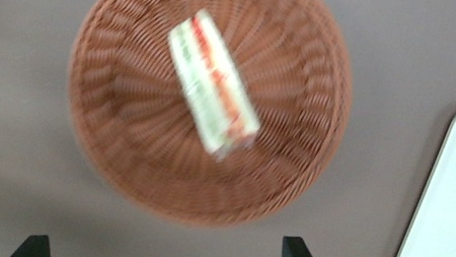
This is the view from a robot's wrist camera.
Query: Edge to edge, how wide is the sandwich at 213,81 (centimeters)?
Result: 5.7 cm
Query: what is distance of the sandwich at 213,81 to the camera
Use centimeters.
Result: 36.8 cm
